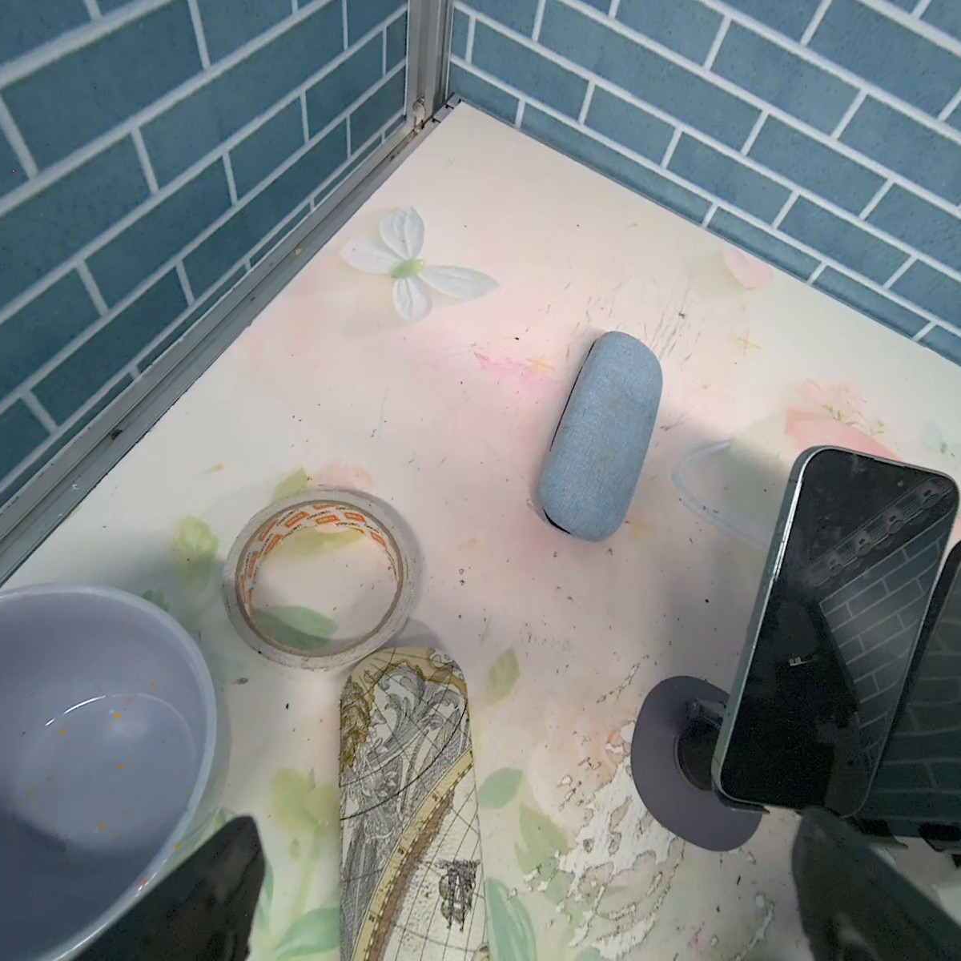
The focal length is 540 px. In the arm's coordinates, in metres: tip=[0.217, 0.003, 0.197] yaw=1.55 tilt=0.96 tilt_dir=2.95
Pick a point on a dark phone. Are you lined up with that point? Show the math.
Dark phone: pixel (867, 515)
Where the gripper would land if it went straight down: (426, 829)
Gap right in the image: about 0.159 m
Gap up in the image: about 0.105 m
Image right, in the arm's axes = (cos(yaw), sin(yaw)) = (cos(1.55), sin(1.55)) = (0.021, 1.000)
Image up, in the arm's axes = (-sin(yaw), cos(yaw)) = (-1.000, 0.021)
Move = gap right * image right + gap up * image up = 0.159 * (0.021, 1.000) + 0.105 * (-1.000, 0.021) = (-0.102, 0.161) m
New position = tip + move = (0.217, 0.003) + (-0.102, 0.161) = (0.115, 0.164) m
Length of the move = sqrt((-0.102)^2 + 0.161^2) = 0.191 m
Lined up (within 0.02 m)? 0.191 >= 0.02, so no
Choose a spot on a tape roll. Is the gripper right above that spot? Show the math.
Tape roll: pixel (328, 512)
Where the gripper would land if it went straight down: (426, 829)
Gap right in the image: about -0.064 m
Gap up in the image: about 0.148 m
Image right, in the arm's axes = (cos(yaw), sin(yaw)) = (cos(1.55), sin(1.55)) = (0.021, 1.000)
Image up, in the arm's axes = (-sin(yaw), cos(yaw)) = (-1.000, 0.021)
Move = gap right * image right + gap up * image up = -0.064 * (0.021, 1.000) + 0.148 * (-1.000, 0.021) = (-0.149, -0.061) m
New position = tip + move = (0.217, 0.003) + (-0.149, -0.061) = (0.068, -0.058) m
Length of the move = sqrt((-0.149)^2 + (-0.061)^2) = 0.161 m
Lined up (within 0.02 m)? 0.161 >= 0.02, so no
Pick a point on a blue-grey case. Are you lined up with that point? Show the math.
Blue-grey case: pixel (595, 458)
Where the gripper would land if it went straight down: (426, 829)
Gap right in the image: about 0.090 m
Gap up in the image: about 0.191 m
Image right, in the arm's axes = (cos(yaw), sin(yaw)) = (cos(1.55), sin(1.55)) = (0.021, 1.000)
Image up, in the arm's axes = (-sin(yaw), cos(yaw)) = (-1.000, 0.021)
Move = gap right * image right + gap up * image up = 0.090 * (0.021, 1.000) + 0.191 * (-1.000, 0.021) = (-0.189, 0.094) m
New position = tip + move = (0.217, 0.003) + (-0.189, 0.094) = (0.028, 0.097) m
Length of the move = sqrt((-0.189)^2 + 0.094^2) = 0.211 m
Lined up (within 0.02 m)? 0.211 >= 0.02, so no
